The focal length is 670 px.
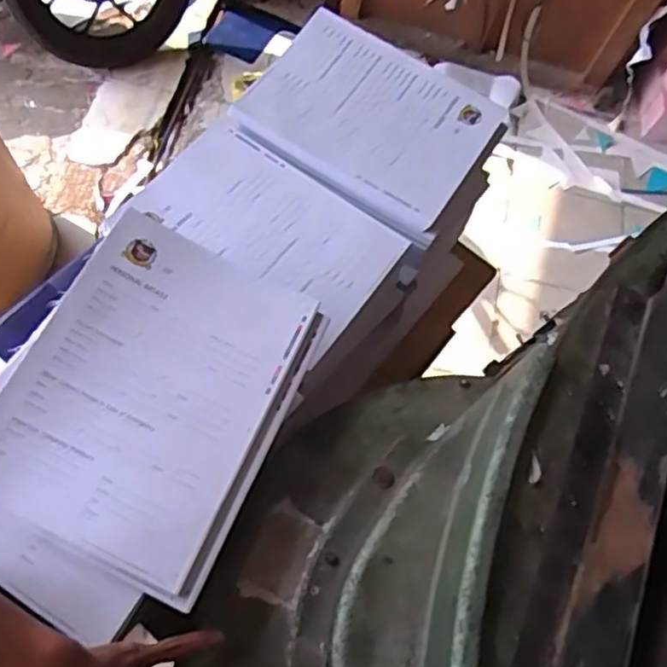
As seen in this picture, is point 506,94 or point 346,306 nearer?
point 346,306

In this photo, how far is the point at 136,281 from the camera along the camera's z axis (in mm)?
530

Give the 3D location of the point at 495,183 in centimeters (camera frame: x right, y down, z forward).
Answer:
(43.7, -40.9, 183.9)

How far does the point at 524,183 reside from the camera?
1.842 m

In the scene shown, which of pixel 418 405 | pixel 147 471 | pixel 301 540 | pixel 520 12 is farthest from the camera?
pixel 520 12

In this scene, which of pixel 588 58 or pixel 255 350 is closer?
pixel 255 350

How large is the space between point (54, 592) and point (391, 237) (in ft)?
1.417

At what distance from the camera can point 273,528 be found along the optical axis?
527 mm

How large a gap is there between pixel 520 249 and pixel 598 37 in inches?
24.07

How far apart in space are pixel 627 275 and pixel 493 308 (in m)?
1.094

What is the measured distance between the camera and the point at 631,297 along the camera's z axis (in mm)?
568

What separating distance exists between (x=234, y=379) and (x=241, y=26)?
1.704m

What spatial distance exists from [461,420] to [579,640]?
0.622ft

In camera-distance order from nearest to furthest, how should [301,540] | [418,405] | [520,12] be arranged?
[301,540]
[418,405]
[520,12]

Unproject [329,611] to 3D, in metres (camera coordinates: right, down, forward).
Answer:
(-0.004, 0.205, 0.500)

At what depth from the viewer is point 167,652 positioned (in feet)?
1.452

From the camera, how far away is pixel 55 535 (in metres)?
0.450

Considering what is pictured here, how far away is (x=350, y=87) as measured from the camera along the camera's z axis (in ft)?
2.441

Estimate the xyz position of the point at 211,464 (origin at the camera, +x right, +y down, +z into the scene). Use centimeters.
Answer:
(-8.9, 9.5, 48.3)

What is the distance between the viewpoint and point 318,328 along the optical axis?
1.818 ft

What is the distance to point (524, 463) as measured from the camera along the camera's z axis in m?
0.492

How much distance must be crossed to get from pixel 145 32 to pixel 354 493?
1726 millimetres

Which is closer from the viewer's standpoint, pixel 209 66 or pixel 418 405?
pixel 418 405
